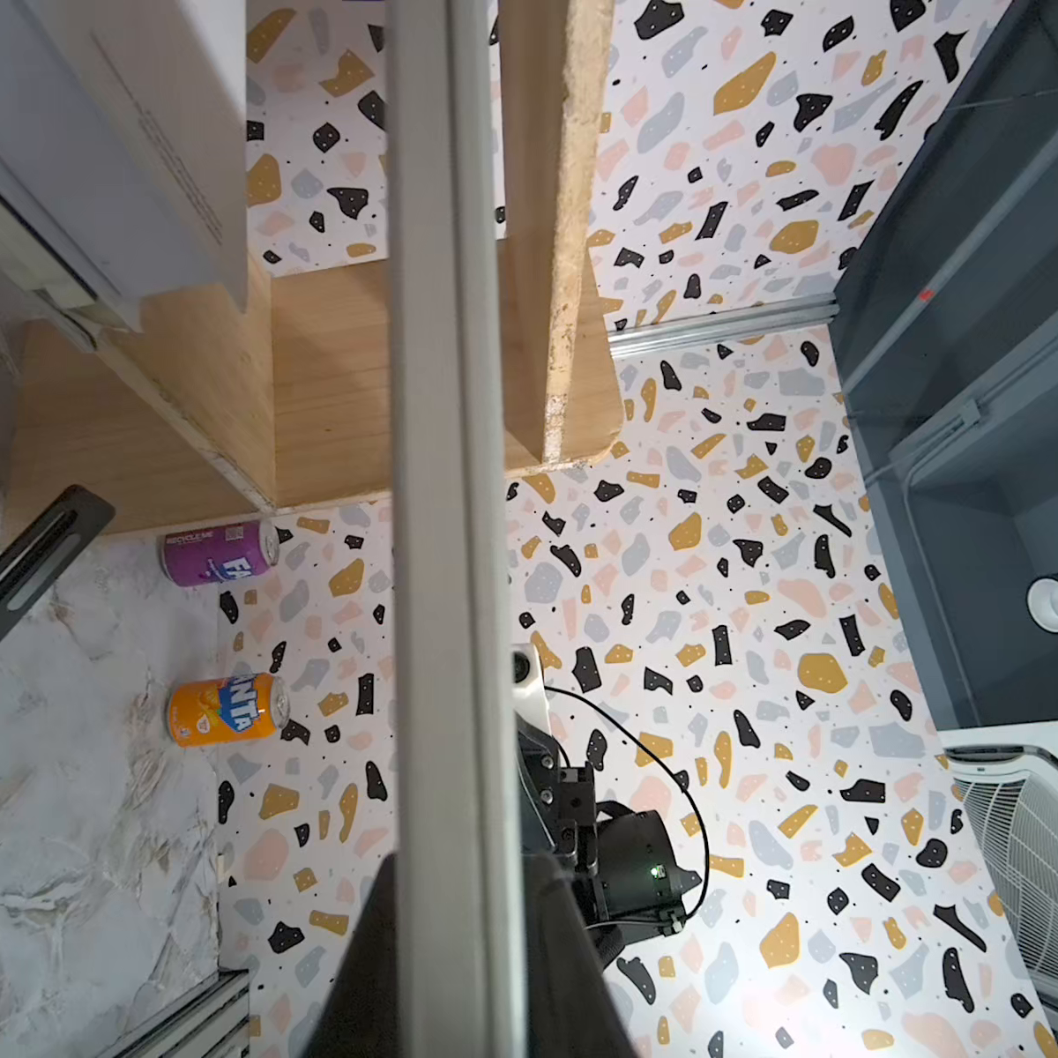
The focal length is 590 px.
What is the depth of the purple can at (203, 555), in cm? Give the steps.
Actual span: about 12.2 cm
Edge pixels: (162, 562), (278, 545)
Apparent span = sqrt((278 - 162)^2 + (562 - 545)^2) = 117 px
Distance = focal length * actual span / apparent span = 590 * 12.2 / 117 = 61.5 cm
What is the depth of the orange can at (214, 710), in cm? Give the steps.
Actual span: about 12.0 cm
Edge pixels: (167, 716), (287, 703)
Apparent span = sqrt((287 - 167)^2 + (716 - 703)^2) = 121 px
Distance = focal length * actual span / apparent span = 590 * 12.0 / 121 = 58.5 cm
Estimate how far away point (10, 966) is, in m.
0.404
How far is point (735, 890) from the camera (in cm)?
73.7
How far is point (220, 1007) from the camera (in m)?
0.633
